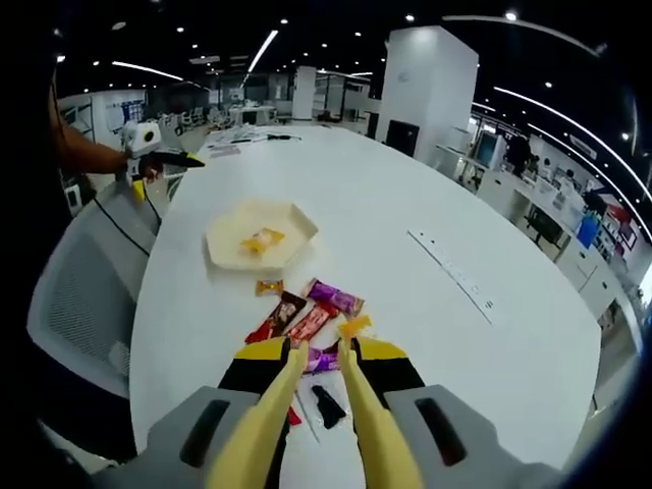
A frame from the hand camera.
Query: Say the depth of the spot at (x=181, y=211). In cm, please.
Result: Approx. 46.9 centimeters
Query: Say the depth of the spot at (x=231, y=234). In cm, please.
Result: Approx. 40.5 centimeters
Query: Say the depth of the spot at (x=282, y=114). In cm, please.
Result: Approx. 558.1 centimeters
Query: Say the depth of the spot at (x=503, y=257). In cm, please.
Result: Approx. 45.0 centimeters
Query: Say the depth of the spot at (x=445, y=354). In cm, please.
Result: Approx. 24.7 centimeters
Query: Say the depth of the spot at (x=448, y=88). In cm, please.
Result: Approx. 198.5 centimeters
